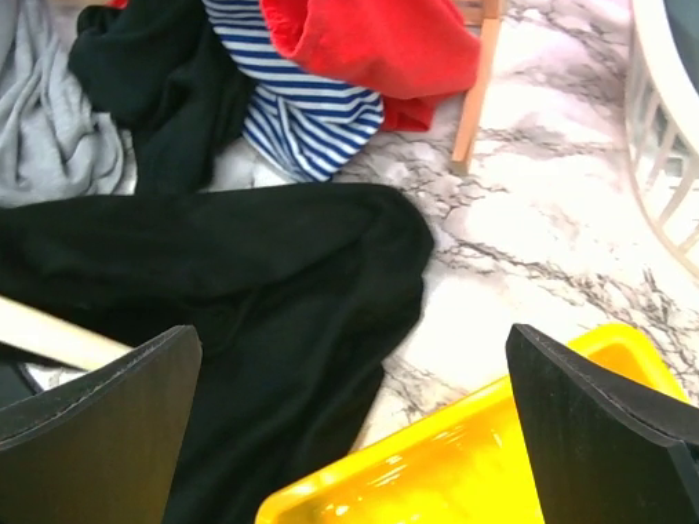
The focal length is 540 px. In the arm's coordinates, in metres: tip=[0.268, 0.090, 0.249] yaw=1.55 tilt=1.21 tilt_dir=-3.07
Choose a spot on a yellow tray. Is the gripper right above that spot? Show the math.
Yellow tray: at (432, 510)
Going straight down, the gripper lands at: (445, 402)
Offset right in the picture ~ -0.012 m
Offset up in the picture ~ -0.068 m
Picture right, in the arm's axes = (cos(yaw), sin(yaw)) = (cos(1.55), sin(1.55)) = (0.021, 1.000)
Picture up, in the arm's axes = (-sin(yaw), cos(yaw)) = (-1.000, 0.021)
Move = offset right * picture right + offset up * picture up = -0.012 * (0.021, 1.000) + (-0.068) * (-1.000, 0.021) = (0.068, -0.013) m
New position = tip + move = (0.268, 0.090) + (0.068, -0.013) = (0.336, 0.077) m
Length of the move = sqrt(0.068**2 + (-0.013)**2) = 0.069 m
Lined up (within 0.02 m)? 0.069 >= 0.02, so no
